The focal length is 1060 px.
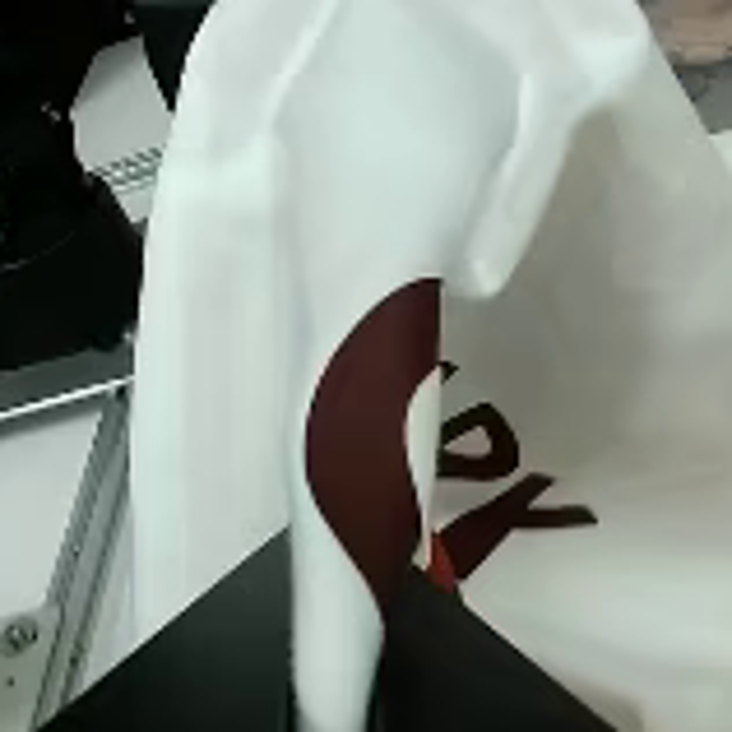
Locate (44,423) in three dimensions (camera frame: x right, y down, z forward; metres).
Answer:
(-0.206, 0.037, 0.671)

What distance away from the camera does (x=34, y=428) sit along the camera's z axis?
670 mm

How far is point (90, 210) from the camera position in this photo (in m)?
0.653

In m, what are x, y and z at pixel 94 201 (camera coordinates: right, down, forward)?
(-0.168, -0.102, 0.660)

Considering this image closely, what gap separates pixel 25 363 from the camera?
71.5 cm

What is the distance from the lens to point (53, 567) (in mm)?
559

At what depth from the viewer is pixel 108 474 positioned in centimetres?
60.7

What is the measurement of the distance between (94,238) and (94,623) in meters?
0.253

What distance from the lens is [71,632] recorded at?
0.517 m

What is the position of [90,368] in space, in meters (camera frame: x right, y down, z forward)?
(-0.179, 0.001, 0.684)

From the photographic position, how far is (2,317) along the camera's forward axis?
0.691m

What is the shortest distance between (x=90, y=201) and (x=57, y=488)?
0.182 metres

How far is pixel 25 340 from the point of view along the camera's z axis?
70.1cm

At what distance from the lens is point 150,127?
3.161 feet
